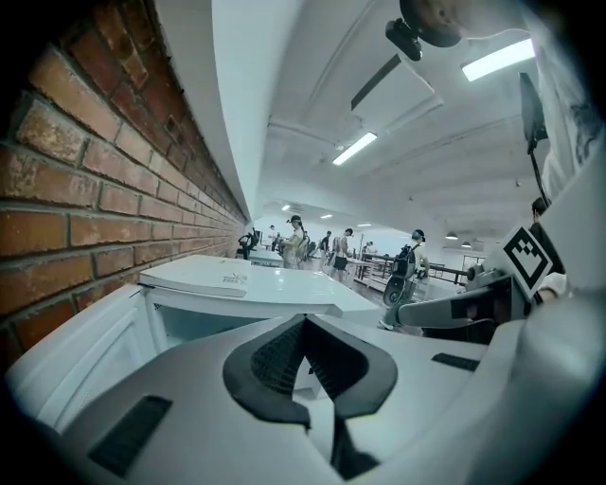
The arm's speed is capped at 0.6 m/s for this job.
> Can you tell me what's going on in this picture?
A wide fisheye view past a gripper shows white furniture beside a brick wall, with several people standing farther back in a large, bright room.
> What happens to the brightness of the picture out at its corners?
They fade to black.
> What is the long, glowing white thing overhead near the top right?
It is a ceiling light.
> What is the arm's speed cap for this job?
The arm's speed is capped at 0.6 m/s.
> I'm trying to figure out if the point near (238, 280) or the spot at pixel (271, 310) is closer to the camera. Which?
the spot at pixel (271, 310)
